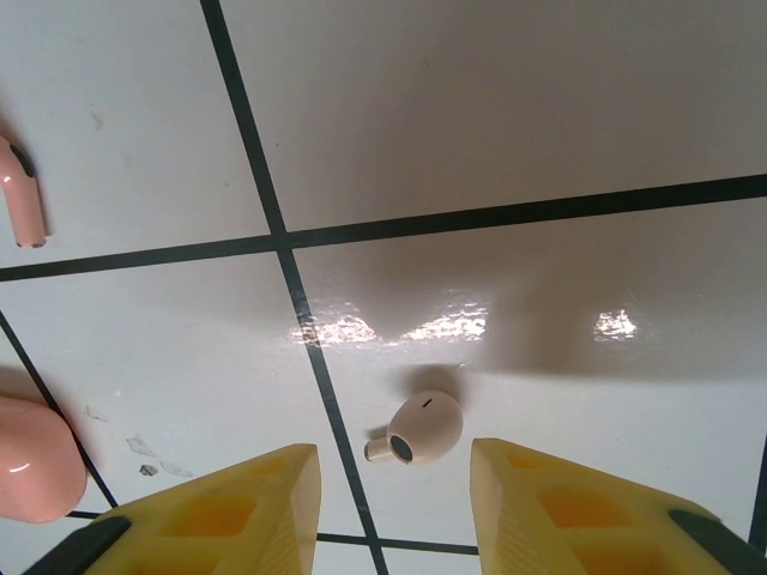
If a wiper moved leftward across the whole photo, which would it pass later, the pink stemmed earbud at (22, 198) or the loose whitish-beige stemmed plastic earbud at (422, 428)?
=> the pink stemmed earbud
Measuring sideways from the salmon-pink rounded case at (30, 461), which edge of the frame, right or left, could a ruler reach only in the longest distance?
=> right
To swap the pink stemmed earbud at (22, 198) and the loose whitish-beige stemmed plastic earbud at (422, 428), which way should someone at the camera slide the loose whitish-beige stemmed plastic earbud at (422, 428), left or right?
=> left
Pushing it toward the image centre, which direction does the salmon-pink rounded case at (30, 461) go: right or left?
=> right
